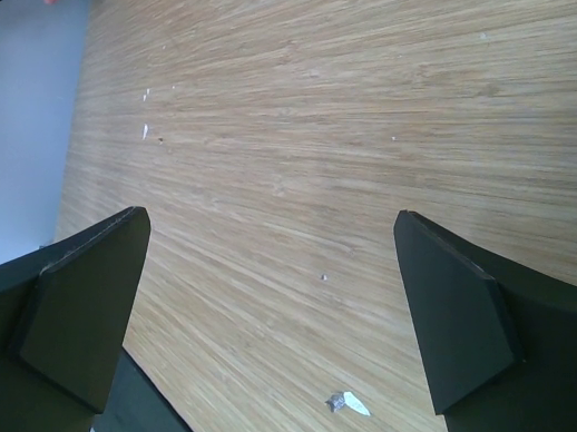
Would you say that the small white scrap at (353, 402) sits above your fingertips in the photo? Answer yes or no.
no
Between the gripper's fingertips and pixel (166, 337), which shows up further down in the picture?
pixel (166, 337)
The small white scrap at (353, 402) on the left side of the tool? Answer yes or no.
no
